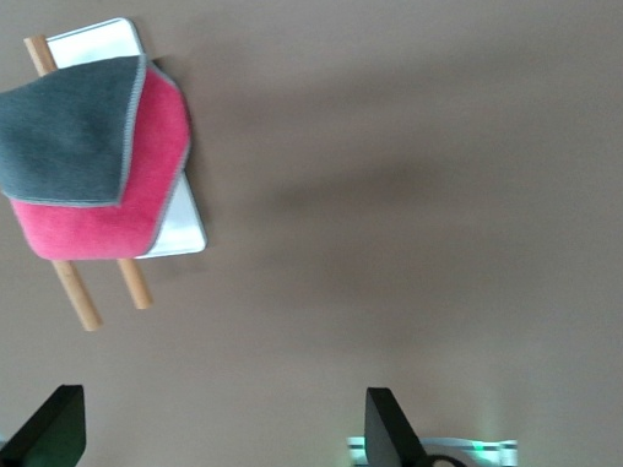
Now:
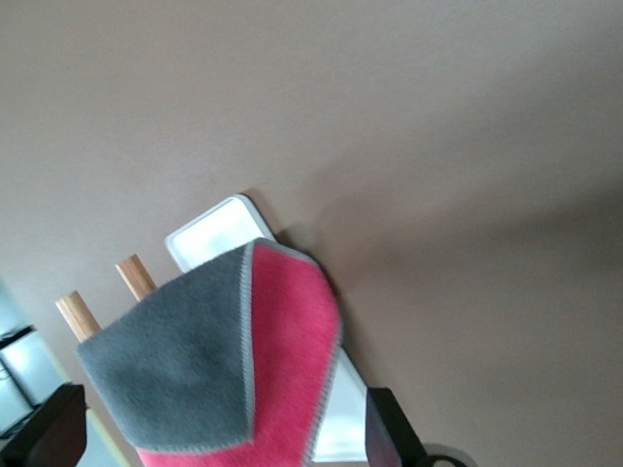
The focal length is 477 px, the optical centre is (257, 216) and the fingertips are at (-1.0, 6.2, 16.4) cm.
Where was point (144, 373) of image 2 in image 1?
[38, 136]
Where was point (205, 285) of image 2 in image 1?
[106, 75]
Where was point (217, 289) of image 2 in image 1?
[115, 82]
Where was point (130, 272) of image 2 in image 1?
[41, 48]
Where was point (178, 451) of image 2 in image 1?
[60, 204]
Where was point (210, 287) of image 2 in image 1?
[110, 78]
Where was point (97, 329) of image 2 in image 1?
out of view
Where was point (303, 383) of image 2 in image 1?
[159, 174]
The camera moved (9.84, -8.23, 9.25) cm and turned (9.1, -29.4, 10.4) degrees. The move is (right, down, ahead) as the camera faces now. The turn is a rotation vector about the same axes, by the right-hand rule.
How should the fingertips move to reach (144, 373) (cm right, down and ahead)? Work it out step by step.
In image 1: (38, 136)
Lens distortion: small
Corrected for the turn = (38, 136) rotated by (-9.1, 29.4, -10.4) degrees = (294, 233)
Parallax in x = 294 − 144 = 150 px
Pixels from centre = 294 − 257 = 37 px
Depth = (focal length × move right − pixels from centre × move ahead) / parallax = (477 × 9.84 − 37 × 9.25) / 150 = (4693.68 − 342.25) / 150 = 4351.43 / 150 = 29.0 cm
Right of the camera = (x − centre x) × depth / focal length = (144 − 257) × 29.0 / 477 = -6.9 cm
Down from the camera = (y − centre y) × depth / focal length = (373 − 216) × 29.0 / 477 = 9.5 cm
Offset = (right, down, depth) − fingertips = (-6.9, 9.5, 29.0) − (-1.0, 6.2, 16.4) = (-5.9, 3.3, 12.6) cm
Between the fingers? no
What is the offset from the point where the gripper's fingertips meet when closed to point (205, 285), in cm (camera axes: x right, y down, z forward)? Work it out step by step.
In image 1: (106, 75)
Lens distortion: small
Corrected for the turn = (106, 75) rotated by (-9.1, 29.4, -10.4) degrees = (342, 165)
Parallax in x = 342 − 205 = 137 px
Pixels from centre = 342 − 257 = 85 px
Depth = (focal length × move right − pixels from centre × move ahead) / parallax = (477 × 9.84 − 85 × 9.25) / 137 = (4693.68 − 786.25) / 137 = 3907.43 / 137 = 28.5 cm
Right of the camera = (x − centre x) × depth / focal length = (205 − 257) × 28.5 / 477 = -3.1 cm
Down from the camera = (y − centre y) × depth / focal length = (285 − 216) × 28.5 / 477 = 4.1 cm
Offset = (right, down, depth) − fingertips = (-3.1, 4.1, 28.5) − (-1.0, 6.2, 16.4) = (-2.1, -2.1, 12.1) cm
Between the fingers? no
